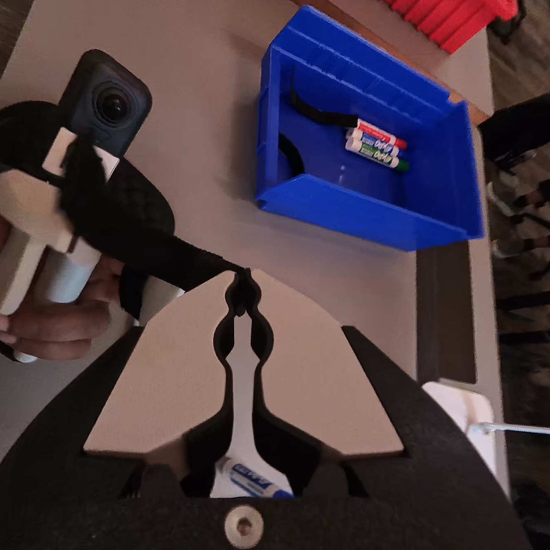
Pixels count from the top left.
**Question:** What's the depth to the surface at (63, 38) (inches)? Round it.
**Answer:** 13

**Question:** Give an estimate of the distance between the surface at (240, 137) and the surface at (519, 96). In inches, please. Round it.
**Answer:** 134

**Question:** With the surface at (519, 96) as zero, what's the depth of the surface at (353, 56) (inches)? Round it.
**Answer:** -98

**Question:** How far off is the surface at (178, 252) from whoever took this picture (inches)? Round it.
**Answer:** 6

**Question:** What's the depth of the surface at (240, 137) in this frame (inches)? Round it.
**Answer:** 17

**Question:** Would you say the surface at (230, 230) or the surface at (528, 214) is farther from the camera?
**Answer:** surface at (528, 214)

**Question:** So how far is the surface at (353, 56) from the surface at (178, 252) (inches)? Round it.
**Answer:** 17

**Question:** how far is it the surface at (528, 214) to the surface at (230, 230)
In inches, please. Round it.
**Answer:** 100

